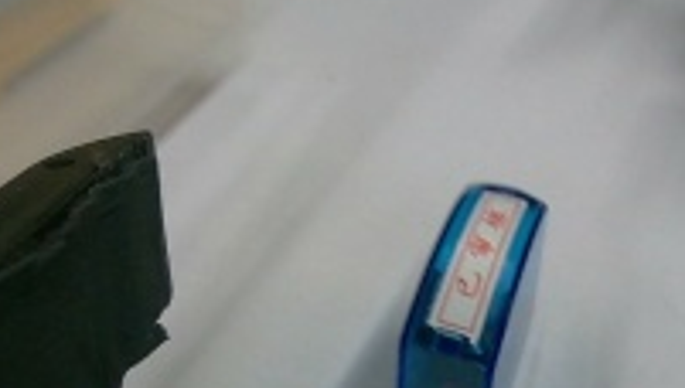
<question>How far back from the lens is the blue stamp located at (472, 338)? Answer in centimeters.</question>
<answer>14.1</answer>
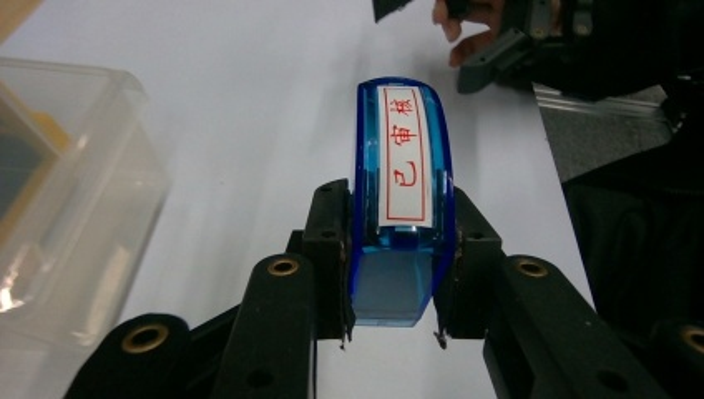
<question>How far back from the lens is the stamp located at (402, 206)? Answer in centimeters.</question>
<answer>7.3</answer>
